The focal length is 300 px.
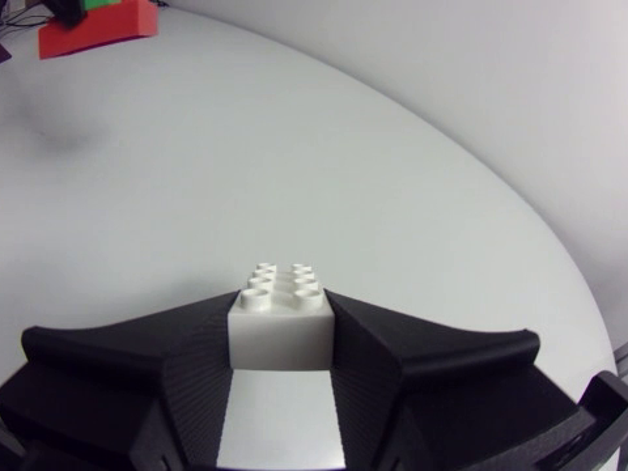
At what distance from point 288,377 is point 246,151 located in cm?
22.0

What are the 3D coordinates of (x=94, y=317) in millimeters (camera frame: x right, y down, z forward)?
(-136, 54, 146)

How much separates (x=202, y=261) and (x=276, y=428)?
0.408 feet

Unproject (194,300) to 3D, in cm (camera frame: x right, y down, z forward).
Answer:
(-7.8, 4.3, 18.2)

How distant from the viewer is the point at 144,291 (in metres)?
0.171

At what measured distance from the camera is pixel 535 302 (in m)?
0.317

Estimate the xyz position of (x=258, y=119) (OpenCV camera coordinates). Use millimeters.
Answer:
(-66, -141, 339)

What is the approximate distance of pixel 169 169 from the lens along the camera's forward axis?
24.2 cm

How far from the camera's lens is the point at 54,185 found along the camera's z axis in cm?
18.3

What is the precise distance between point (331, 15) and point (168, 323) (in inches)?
26.34

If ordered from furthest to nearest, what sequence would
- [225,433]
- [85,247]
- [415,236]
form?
[415,236] → [85,247] → [225,433]

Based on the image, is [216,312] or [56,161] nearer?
[216,312]

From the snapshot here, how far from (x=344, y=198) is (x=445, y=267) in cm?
12.9

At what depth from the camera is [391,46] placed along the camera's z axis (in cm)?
50.0

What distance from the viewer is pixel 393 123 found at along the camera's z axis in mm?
471

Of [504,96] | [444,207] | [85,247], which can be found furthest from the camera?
[504,96]

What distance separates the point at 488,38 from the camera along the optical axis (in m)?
0.393

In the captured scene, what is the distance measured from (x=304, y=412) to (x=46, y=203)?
0.254m

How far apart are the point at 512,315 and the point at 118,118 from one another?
50.3 centimetres

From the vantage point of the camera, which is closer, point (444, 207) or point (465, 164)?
point (444, 207)

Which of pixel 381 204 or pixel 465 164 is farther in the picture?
pixel 465 164

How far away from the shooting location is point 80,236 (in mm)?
171

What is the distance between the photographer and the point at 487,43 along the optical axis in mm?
401
